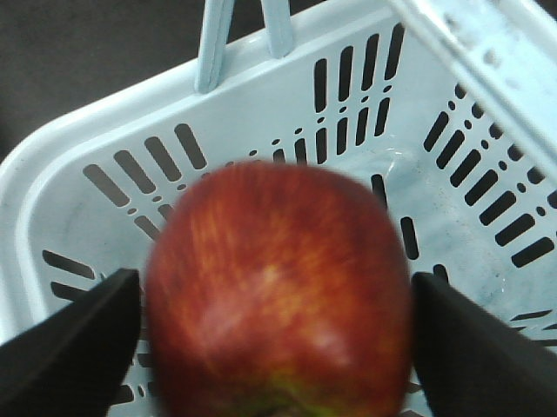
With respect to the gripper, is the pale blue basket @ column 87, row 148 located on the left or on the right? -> Left.
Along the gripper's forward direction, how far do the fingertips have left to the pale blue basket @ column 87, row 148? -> Roughly 0.089 m.
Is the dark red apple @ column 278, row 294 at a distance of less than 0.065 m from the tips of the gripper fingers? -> Yes.
